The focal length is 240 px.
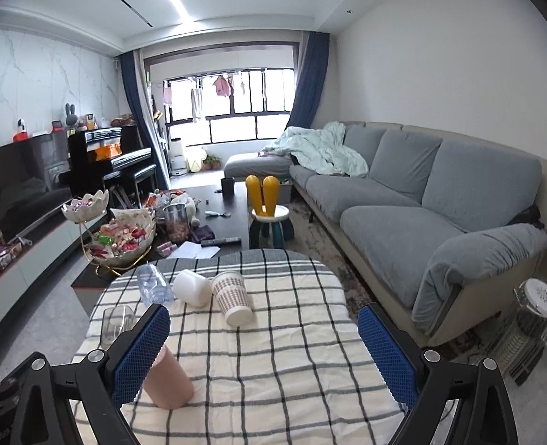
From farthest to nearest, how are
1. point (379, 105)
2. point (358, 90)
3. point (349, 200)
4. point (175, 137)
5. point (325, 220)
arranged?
point (175, 137) > point (358, 90) > point (379, 105) > point (325, 220) > point (349, 200)

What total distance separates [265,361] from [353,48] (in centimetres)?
324.4

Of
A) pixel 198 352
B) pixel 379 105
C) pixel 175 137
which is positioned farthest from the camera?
pixel 175 137

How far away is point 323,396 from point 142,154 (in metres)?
3.143

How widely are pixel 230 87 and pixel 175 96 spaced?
3.471 feet

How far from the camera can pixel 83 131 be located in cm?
165.2

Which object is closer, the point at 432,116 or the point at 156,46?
the point at 432,116

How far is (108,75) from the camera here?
226.6 cm

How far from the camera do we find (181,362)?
321 mm

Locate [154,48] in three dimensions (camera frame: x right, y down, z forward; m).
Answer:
(-1.678, -2.603, 2.466)

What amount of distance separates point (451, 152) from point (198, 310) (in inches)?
57.75

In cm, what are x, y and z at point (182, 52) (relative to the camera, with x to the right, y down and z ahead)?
(-126.0, -248.3, 259.1)

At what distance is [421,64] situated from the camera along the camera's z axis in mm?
1285

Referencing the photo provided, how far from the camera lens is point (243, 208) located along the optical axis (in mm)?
1244

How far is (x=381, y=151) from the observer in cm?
174.2

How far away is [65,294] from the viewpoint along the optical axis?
42.12 inches

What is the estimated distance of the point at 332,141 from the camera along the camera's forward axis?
2.384 m

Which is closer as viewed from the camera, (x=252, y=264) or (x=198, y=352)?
(x=198, y=352)

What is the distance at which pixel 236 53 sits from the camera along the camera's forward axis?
3300 millimetres

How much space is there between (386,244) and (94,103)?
131.95 inches

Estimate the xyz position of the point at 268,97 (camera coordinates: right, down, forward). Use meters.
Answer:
(-0.075, -2.422, 4.152)

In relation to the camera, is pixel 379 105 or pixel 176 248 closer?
pixel 176 248

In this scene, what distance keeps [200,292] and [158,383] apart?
0.216 m
